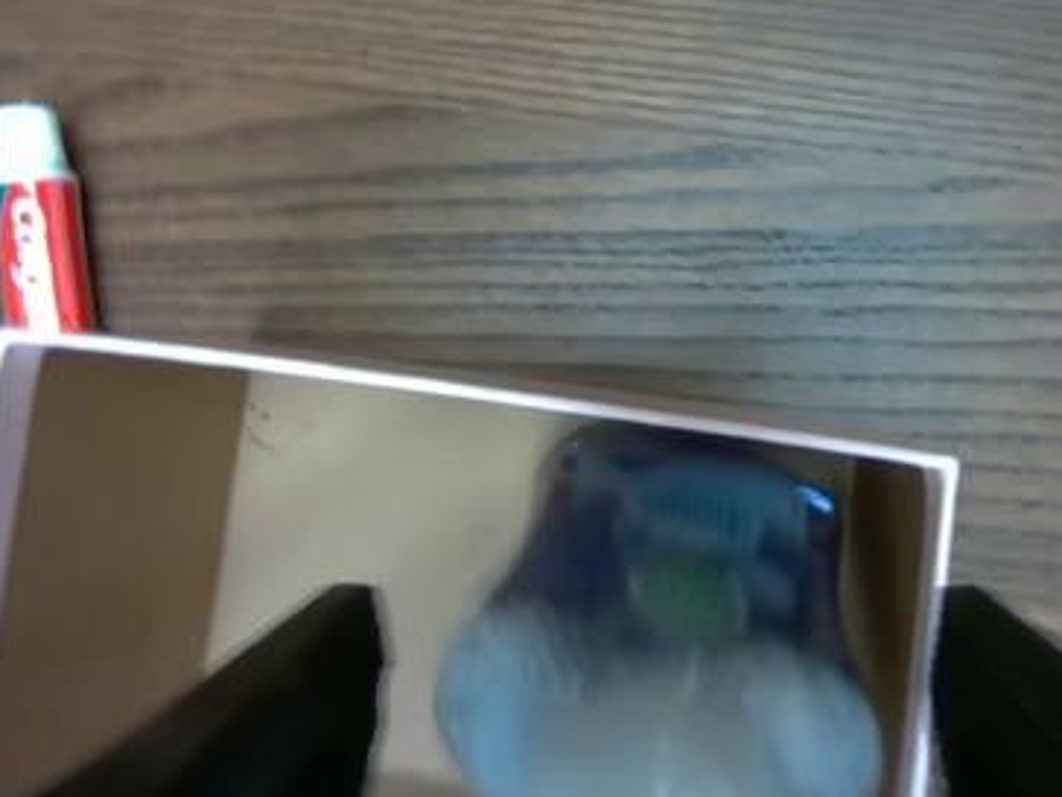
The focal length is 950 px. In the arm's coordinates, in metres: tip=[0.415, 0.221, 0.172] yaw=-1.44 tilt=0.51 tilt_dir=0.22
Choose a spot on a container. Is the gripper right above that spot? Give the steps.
Container: pixel (202, 483)
Spot straight below the gripper: (672, 464)
Gap right in the picture ≈ -0.130 m
Gap up in the picture ≈ -0.005 m
Picture right, in the arm's axes = (cos(yaw), sin(yaw)) = (cos(-1.44), sin(-1.44)) = (0.130, -0.991)
Picture up, in the arm's axes = (-sin(yaw), cos(yaw)) = (0.991, 0.130)
Move = gap right × picture right + gap up × picture up = -0.130 × (0.130, -0.991) + (-0.005) × (0.991, 0.130) = (-0.022, 0.128) m
Target = tip + move = (0.415, 0.221) + (-0.022, 0.128) = (0.393, 0.349) m
Length of the move = √((-0.022)² + 0.128²) = 0.130 m
Lined up (within 0.02 m)? 0.130 ≥ 0.02, so no
